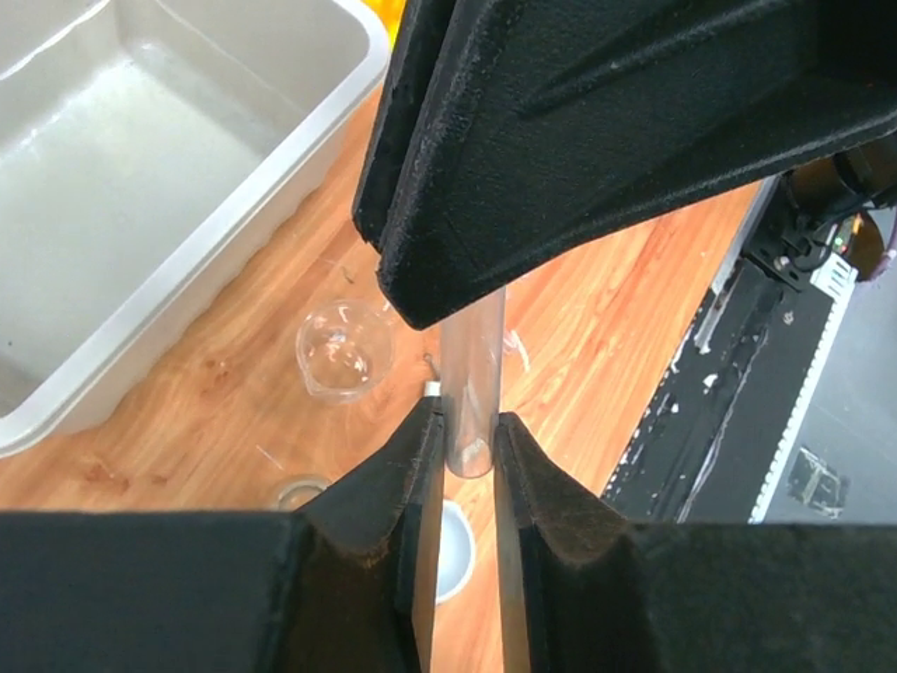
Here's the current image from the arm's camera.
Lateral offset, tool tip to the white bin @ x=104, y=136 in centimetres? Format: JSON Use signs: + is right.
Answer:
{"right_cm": -25.7}
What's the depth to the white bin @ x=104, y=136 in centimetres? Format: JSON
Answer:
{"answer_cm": 41.1}
